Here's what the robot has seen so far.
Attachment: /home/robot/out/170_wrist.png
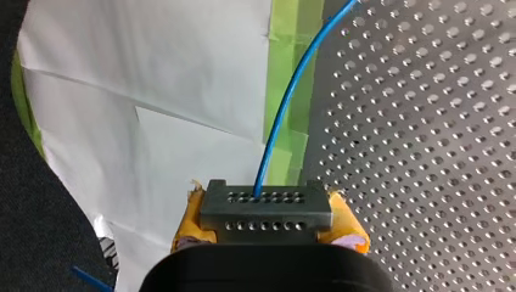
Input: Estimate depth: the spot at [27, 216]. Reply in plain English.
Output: The spot at [27, 216] sits 554 mm from the camera.
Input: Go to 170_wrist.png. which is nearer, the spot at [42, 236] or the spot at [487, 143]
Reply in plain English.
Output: Between the spot at [487, 143] and the spot at [42, 236], the nearer to the camera turns out to be the spot at [487, 143].
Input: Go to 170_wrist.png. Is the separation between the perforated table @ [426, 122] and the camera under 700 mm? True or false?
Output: true
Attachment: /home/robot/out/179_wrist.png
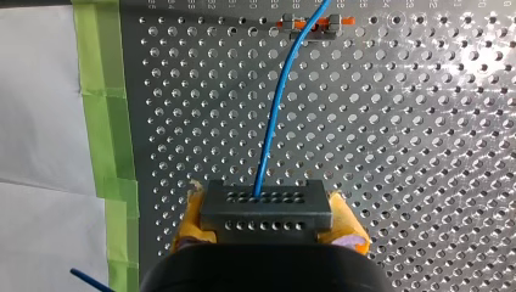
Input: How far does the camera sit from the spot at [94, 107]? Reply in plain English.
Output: The spot at [94, 107] is at a depth of 397 mm.
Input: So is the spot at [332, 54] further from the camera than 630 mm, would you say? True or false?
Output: false
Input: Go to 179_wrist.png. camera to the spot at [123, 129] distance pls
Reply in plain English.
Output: Looking through the camera, the spot at [123, 129] is about 399 mm away.
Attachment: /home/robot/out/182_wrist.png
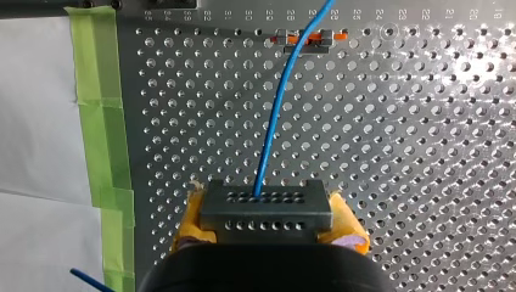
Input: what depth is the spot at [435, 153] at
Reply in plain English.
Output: The spot at [435, 153] sits 359 mm from the camera.
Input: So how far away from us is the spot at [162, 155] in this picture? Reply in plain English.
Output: The image puts the spot at [162, 155] at a depth of 399 mm.
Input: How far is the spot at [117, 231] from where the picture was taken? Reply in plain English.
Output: The spot at [117, 231] sits 433 mm from the camera.
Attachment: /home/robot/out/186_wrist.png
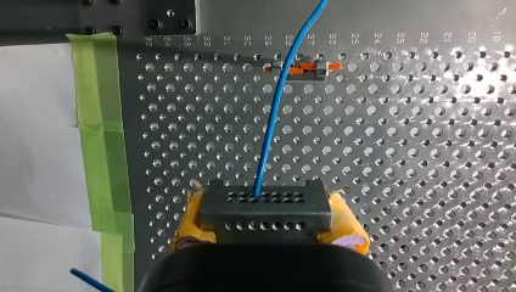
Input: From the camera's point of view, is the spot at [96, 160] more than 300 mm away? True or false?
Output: true
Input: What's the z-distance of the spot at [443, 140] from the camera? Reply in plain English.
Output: The distance between the camera and the spot at [443, 140] comes out to 346 mm.
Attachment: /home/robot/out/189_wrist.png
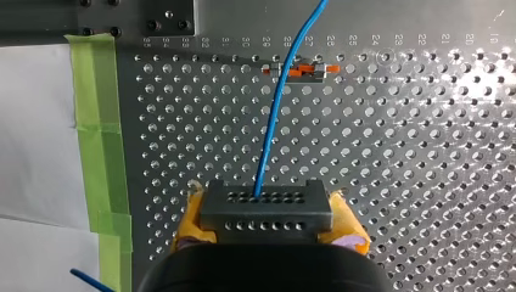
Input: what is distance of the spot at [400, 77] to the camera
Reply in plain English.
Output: The spot at [400, 77] lies at roughly 339 mm from the camera.
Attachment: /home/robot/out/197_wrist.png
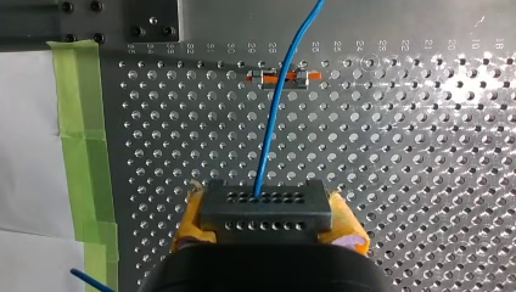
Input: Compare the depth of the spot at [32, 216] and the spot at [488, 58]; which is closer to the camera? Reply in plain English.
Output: Out of the spot at [32, 216] and the spot at [488, 58], closest to the camera is the spot at [488, 58].
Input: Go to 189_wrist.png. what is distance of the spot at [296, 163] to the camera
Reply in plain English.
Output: The z-distance from the camera to the spot at [296, 163] is 371 mm.
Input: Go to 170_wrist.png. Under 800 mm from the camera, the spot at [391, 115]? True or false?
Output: true
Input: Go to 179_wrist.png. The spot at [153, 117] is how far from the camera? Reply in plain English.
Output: Looking through the camera, the spot at [153, 117] is about 390 mm away.
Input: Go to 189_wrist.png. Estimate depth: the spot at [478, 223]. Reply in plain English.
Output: The distance between the lens and the spot at [478, 223] is 359 mm.
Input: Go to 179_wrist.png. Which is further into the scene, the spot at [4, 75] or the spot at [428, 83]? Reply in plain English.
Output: Depth comparison of the spot at [4, 75] and the spot at [428, 83]: the farther is the spot at [4, 75].
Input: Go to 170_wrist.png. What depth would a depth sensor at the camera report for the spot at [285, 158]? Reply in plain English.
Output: The distance between the camera and the spot at [285, 158] comes out to 424 mm.
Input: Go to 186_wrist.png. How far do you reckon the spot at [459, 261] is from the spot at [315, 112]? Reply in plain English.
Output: The straight-line distance between the spot at [459, 261] and the spot at [315, 112] is 210 mm.
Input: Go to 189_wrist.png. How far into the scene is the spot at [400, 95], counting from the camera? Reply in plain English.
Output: Along the camera's viewing axis, the spot at [400, 95] is 342 mm out.
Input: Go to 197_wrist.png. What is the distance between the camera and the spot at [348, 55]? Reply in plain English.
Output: The estimated depth of the spot at [348, 55] from the camera is 340 mm.
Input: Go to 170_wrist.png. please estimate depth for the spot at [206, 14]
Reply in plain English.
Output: From where the picture was taken, the spot at [206, 14] is about 385 mm away.
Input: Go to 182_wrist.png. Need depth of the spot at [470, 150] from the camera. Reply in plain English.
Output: The estimated depth of the spot at [470, 150] from the camera is 353 mm.
